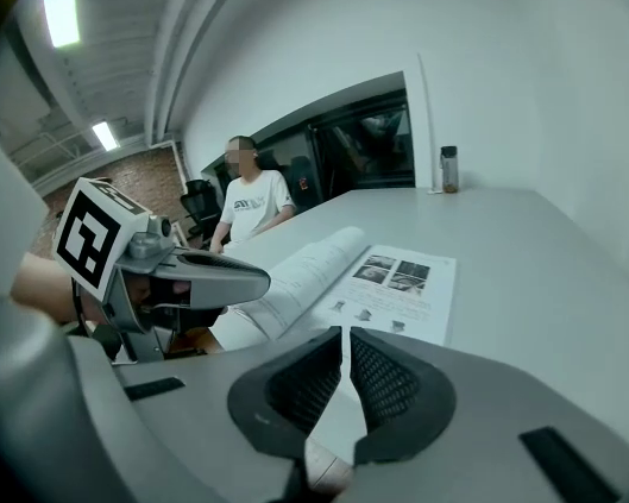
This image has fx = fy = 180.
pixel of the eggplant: Not in this picture
